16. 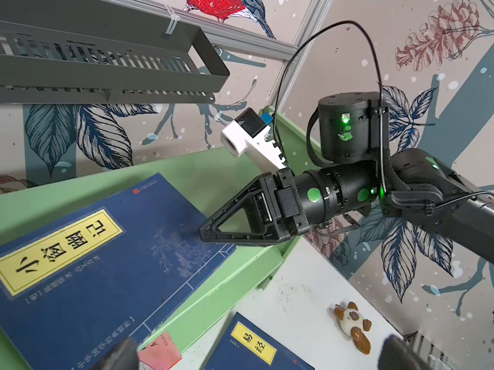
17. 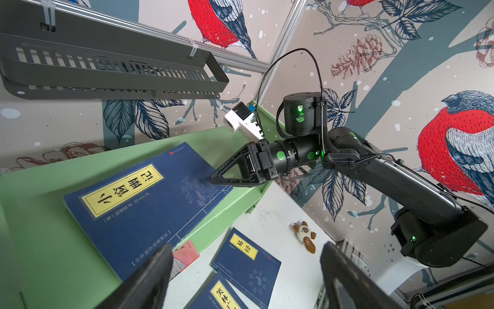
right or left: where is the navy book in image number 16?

left

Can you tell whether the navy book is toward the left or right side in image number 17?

left

